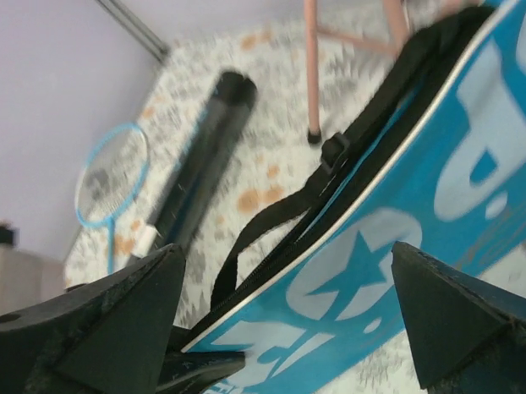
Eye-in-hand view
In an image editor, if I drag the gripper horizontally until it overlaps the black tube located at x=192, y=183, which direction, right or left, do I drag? left
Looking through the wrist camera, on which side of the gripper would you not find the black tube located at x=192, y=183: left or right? right
